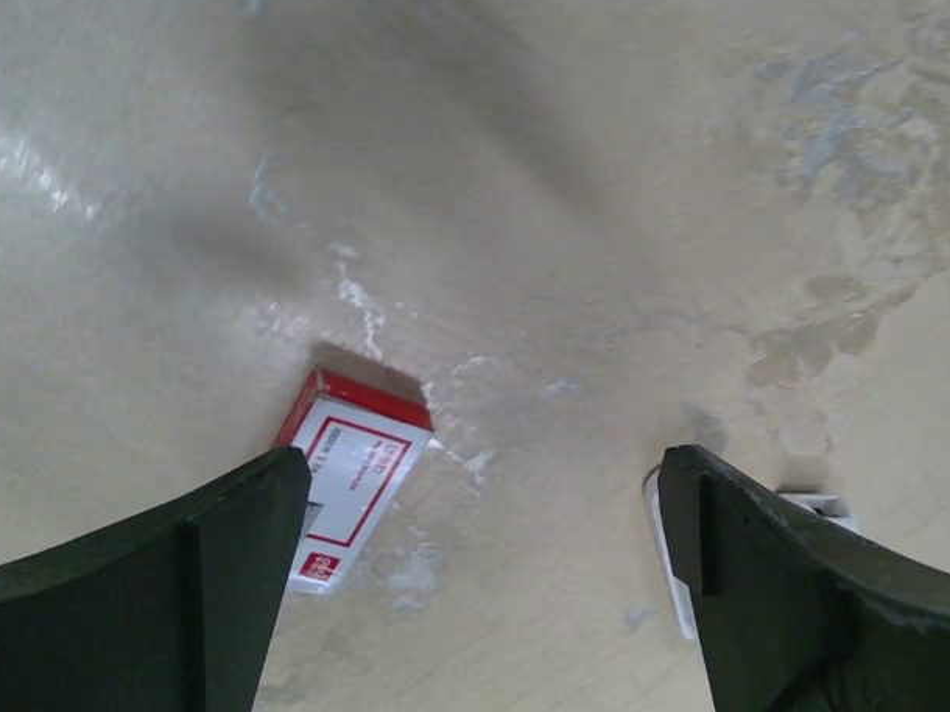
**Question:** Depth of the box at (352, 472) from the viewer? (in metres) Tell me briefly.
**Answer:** Depth: 0.197m.

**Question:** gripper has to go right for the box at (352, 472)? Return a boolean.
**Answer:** False

